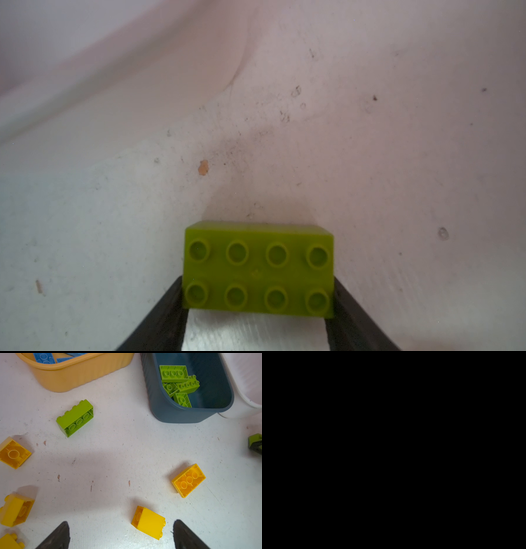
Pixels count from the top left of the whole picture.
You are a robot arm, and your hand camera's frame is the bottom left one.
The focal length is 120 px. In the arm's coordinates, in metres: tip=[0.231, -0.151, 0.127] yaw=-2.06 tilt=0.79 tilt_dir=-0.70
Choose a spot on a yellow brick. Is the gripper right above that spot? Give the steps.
Yellow brick: pixel (149, 522)
Where the gripper would land: (103, 514)
Offset right in the image ≈ 0.066 m
Offset up in the image ≈ -0.010 m
Image right, in the arm's axes = (cos(yaw), sin(yaw)) = (cos(-2.06), sin(-2.06)) = (-0.470, -0.883)
Image up, in the arm's axes = (-sin(yaw), cos(yaw)) = (0.883, -0.470)
Move = offset right × image right + offset up × image up = 0.066 × (-0.470, -0.883) + (-0.010) × (0.883, -0.470) = (-0.040, -0.054) m
Goal = tip + move = (0.231, -0.151) + (-0.040, -0.054) = (0.191, -0.205) m
Distance to move = √((-0.040)² + (-0.054)²) = 0.067 m
Lined up (within 0.02 m)? 0.067 ≥ 0.02, so no
